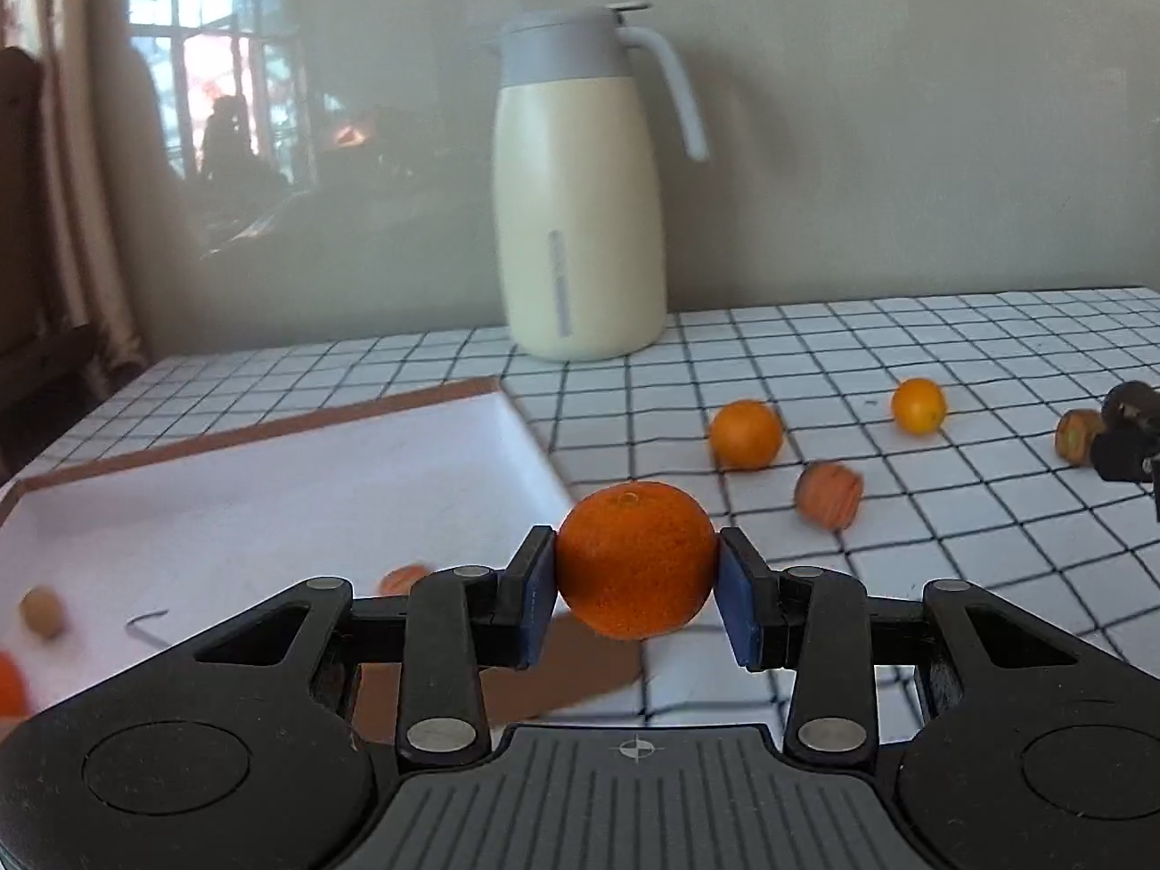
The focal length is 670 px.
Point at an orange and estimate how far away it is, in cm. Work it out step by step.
Position in the image: (635, 553)
Edge pixels: (636, 482), (636, 639)
Size in the image = 639 - 482 = 157 px
True size ≈ 3.3 cm
Distance = focal length × true size / size in the image = 670 × 3.3 / 157 = 14.1 cm
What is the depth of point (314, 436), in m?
0.353
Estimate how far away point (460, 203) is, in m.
0.610
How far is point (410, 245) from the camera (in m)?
0.623
